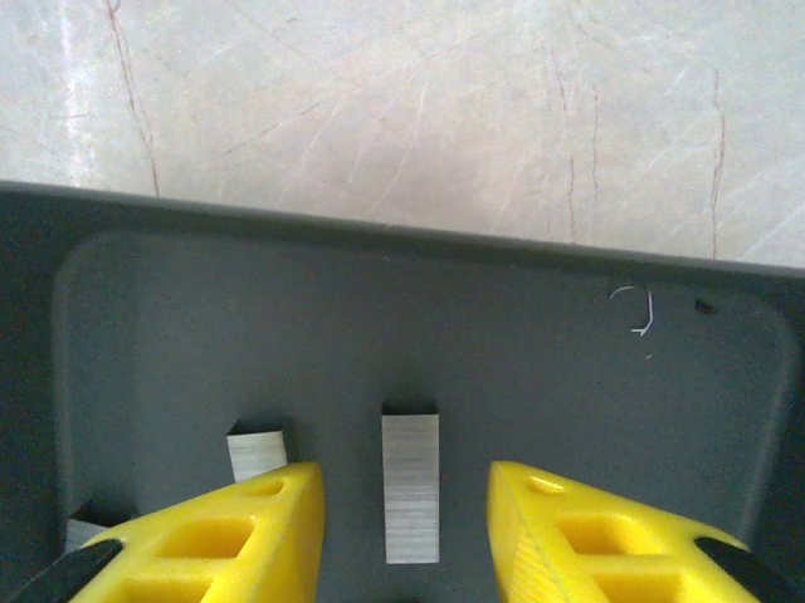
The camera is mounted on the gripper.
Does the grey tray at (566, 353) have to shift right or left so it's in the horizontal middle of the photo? Left.
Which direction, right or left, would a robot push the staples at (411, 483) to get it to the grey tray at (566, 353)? Right.
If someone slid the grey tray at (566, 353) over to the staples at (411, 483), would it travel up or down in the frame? Down.
